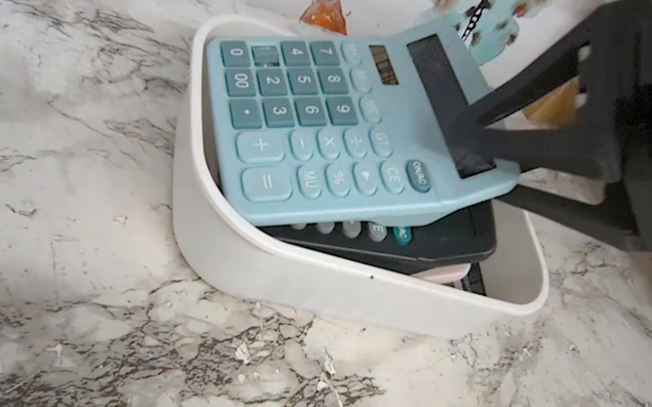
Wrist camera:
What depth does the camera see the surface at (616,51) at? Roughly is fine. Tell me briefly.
About 9 inches.
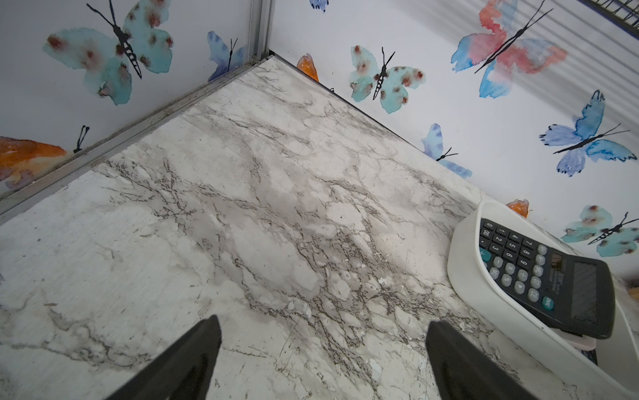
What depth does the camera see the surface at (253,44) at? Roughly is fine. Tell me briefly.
About 19 inches.
